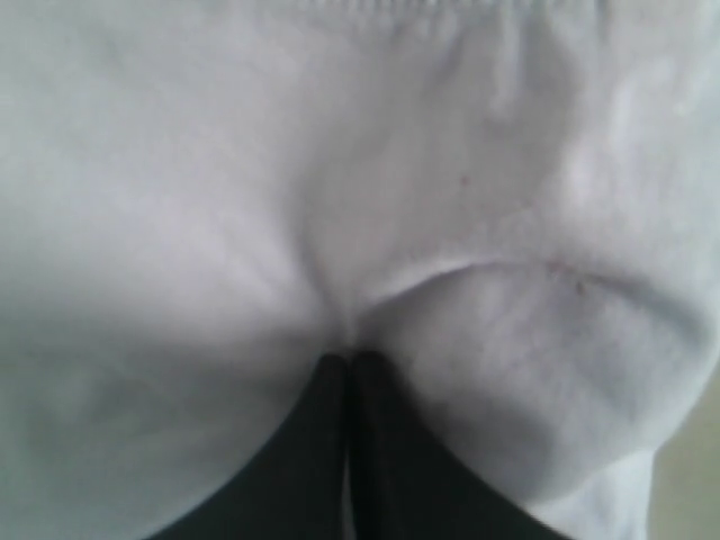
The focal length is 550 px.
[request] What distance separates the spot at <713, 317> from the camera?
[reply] It's about 9.8cm away.
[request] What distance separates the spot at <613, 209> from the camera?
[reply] It's about 9.9cm away.
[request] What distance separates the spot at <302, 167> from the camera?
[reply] It's about 11.0cm away.
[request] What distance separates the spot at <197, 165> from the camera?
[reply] It's about 10.8cm away.
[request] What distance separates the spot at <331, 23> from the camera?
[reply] It's about 10.8cm away.
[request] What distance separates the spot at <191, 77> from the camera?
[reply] It's about 10.7cm away.
